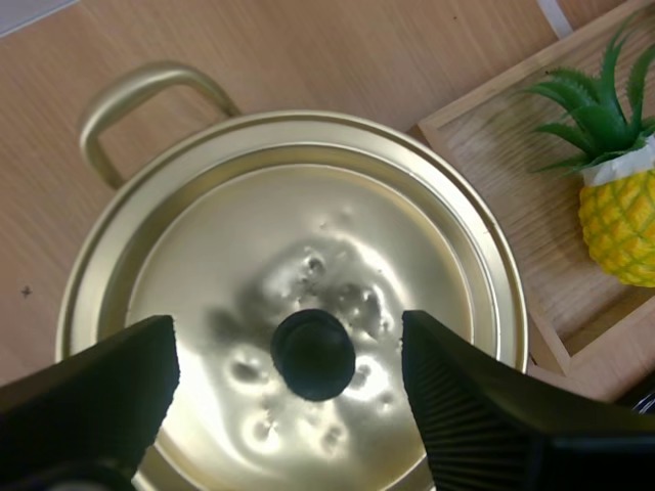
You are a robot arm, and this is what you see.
Prompt: Distance of the surface at (71, 394) from the lens, in cm? Number only.
Response: 7.3

Prompt: Distance of the surface at (385, 73) relative to the surface at (523, 192), in cm? Number only.
Response: 10.8

Prompt: For this image, determine the depth of the surface at (253, 211). Give it in cm. Number only.
Response: 14.8

Prompt: How far away from the viewer does the surface at (33, 339) sit, in cm? Number only.
Response: 19.7

Prompt: Need depth of the surface at (523, 192) from the camera. Give it in cm. Number only.
Response: 23.4

